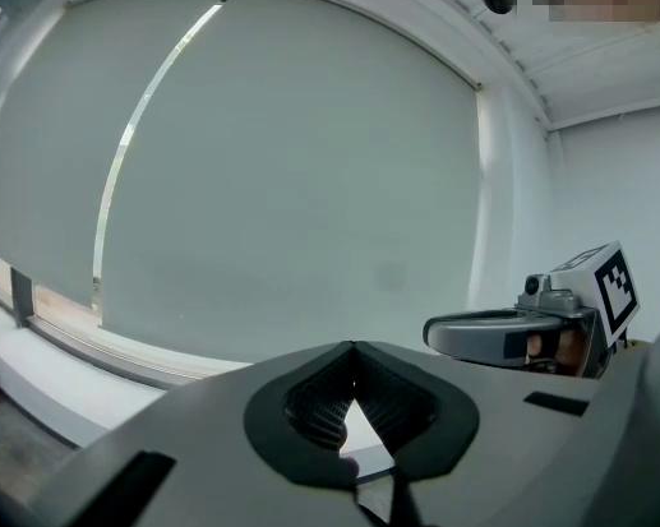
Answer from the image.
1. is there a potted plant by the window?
no, there's no potted plant in view.
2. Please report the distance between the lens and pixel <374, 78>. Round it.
66 centimetres
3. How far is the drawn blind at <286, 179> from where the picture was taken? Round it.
62 centimetres
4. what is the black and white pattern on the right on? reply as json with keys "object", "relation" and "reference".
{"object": "black and white pattern", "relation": "on", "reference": "white box"}
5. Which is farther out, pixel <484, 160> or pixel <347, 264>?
pixel <484, 160>
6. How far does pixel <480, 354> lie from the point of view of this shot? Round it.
11 centimetres
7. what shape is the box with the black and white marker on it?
roughly a cube
